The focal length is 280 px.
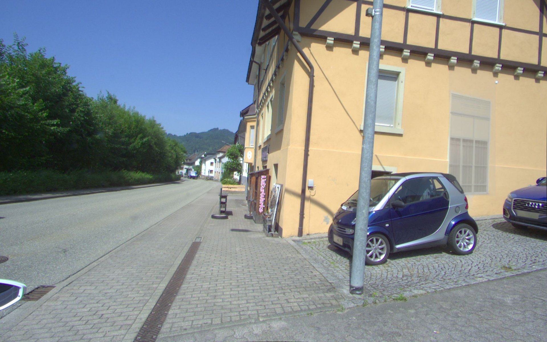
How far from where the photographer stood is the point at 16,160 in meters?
16.6

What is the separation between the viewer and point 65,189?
18580 millimetres

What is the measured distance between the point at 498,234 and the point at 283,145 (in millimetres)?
5794

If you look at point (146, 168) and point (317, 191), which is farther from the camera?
point (146, 168)

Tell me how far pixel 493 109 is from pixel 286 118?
6.23 meters

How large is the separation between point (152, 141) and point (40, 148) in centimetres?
2463

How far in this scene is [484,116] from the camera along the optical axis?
8.39 metres

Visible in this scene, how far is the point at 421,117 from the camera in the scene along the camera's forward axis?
8.01m

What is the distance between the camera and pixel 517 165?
8.62 meters

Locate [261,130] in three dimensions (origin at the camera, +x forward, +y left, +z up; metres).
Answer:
(15.59, 0.70, 2.43)

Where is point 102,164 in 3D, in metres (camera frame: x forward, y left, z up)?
(31.99, 19.64, 1.27)

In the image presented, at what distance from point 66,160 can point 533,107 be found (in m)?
30.5

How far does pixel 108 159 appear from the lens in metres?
31.8

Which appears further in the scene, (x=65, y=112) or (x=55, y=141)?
(x=55, y=141)

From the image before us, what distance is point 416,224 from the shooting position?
16.4ft

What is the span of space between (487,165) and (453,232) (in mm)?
4491

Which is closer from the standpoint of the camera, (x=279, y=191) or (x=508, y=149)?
(x=279, y=191)

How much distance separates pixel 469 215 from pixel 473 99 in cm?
480

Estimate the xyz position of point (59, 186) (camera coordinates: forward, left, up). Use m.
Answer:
(18.06, 13.81, -0.65)

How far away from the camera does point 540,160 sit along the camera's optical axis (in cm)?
874

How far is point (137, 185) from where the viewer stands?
30514mm

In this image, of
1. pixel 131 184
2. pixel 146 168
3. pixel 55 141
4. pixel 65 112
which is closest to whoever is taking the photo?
pixel 65 112

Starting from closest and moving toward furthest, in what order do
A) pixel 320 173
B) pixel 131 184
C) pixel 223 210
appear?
pixel 320 173
pixel 223 210
pixel 131 184
